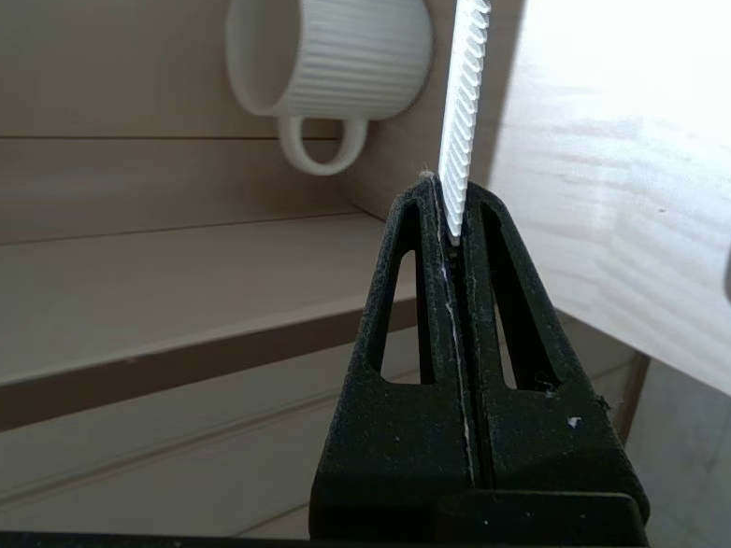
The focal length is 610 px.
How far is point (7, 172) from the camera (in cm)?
33.9
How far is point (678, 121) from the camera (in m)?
0.260
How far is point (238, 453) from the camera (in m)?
0.533
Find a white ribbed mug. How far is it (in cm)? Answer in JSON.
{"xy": [327, 53], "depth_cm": 32.9}
